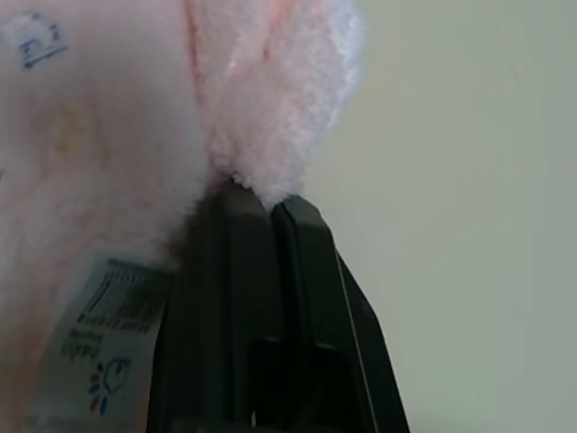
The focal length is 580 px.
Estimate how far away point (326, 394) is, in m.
0.109
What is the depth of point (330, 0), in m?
0.165
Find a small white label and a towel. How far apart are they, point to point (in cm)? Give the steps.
Small white label: pixel (95, 377), depth ≈ 15.7 cm
Towel: pixel (37, 25), depth ≈ 16.2 cm
Gap in the image plane ≈ 9.9 cm
Depth gap = 16.2 − 15.7 = 0.5 cm
Total distance = √(gap in the image plane² + depth gap²) = √(9.9² + 0.5²) = 9.9 cm
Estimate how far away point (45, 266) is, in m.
0.154
